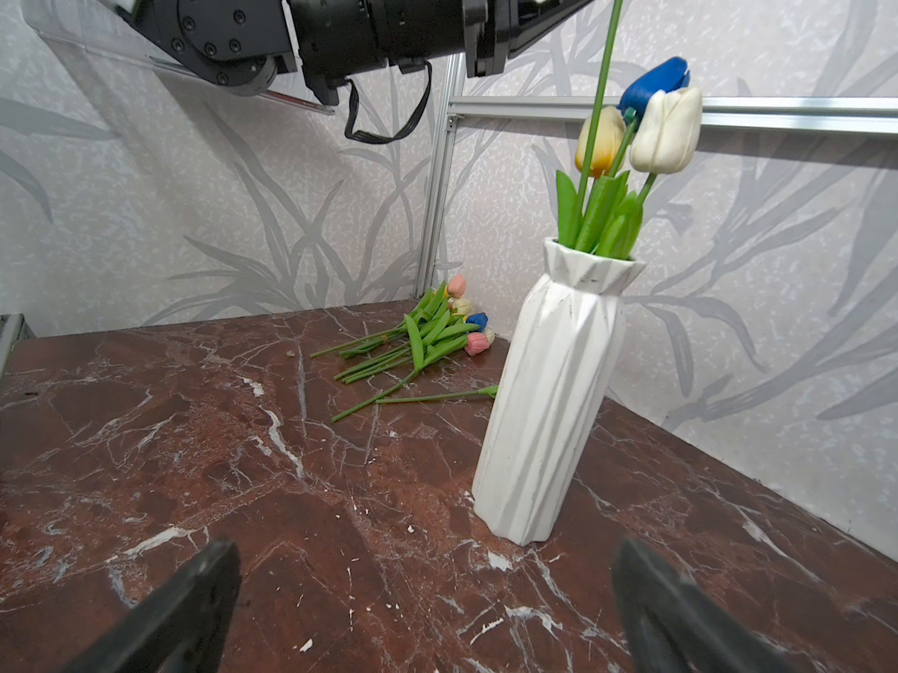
### how far to the blue tulip at 654,78 from the fingertips
That's about 0.303 m.

### For the white tulip at 666,132, what's the left/right correction for the gripper?
About 0.146 m right, I think.

### Tell me whether the yellow tulip at 600,142 or the white vase at 549,408 is closer to the end effector's fingertips.
That would be the white vase.

### Would moving the gripper 0.39 m in its pointing direction leave it still before the white tulip at 666,132? (yes/no)
no

